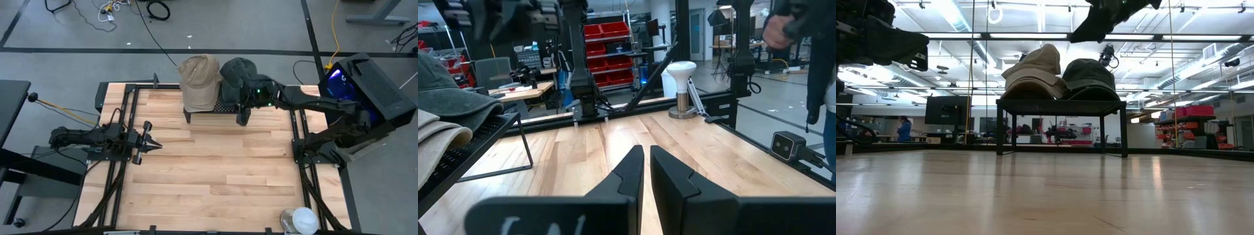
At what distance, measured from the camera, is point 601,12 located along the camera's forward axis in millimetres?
3827

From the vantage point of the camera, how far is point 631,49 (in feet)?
12.904

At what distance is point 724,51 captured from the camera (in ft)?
13.774

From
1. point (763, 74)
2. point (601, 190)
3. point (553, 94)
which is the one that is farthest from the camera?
point (763, 74)

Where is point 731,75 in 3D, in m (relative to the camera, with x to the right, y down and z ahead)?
(0.416, -0.181, 0.856)

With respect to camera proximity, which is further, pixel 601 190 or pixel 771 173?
pixel 771 173

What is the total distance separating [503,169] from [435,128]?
33.5 cm

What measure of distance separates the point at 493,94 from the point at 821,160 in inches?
100.67

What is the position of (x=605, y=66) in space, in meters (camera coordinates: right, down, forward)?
(-0.442, -0.998, 3.944)

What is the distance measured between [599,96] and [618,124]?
0.135 meters

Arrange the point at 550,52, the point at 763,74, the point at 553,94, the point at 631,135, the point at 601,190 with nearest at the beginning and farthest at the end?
the point at 601,190 < the point at 631,135 < the point at 553,94 < the point at 550,52 < the point at 763,74

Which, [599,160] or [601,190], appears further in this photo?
[599,160]

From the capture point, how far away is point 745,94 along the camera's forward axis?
86.9 centimetres

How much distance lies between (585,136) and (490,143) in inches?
13.08

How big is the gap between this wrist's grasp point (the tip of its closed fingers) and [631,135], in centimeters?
50.8

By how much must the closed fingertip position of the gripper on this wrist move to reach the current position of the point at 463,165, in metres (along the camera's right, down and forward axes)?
(-0.209, 0.036, 0.141)

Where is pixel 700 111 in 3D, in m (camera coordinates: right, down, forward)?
(0.240, -0.029, 0.714)

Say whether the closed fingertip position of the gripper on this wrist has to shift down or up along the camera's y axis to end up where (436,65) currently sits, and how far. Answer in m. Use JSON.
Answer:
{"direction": "up", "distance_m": 0.111}

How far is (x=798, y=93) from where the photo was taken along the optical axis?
355.0cm

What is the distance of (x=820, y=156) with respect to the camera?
360 mm

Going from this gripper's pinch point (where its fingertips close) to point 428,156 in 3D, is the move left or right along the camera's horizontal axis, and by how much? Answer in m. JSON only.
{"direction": "left", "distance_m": 0.200}

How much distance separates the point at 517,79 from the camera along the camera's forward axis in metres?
2.651

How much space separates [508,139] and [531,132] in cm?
7.4

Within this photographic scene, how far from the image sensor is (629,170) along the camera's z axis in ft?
0.247

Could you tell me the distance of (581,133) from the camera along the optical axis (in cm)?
67.2

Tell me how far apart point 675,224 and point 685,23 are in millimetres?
788

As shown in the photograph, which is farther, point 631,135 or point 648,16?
point 648,16
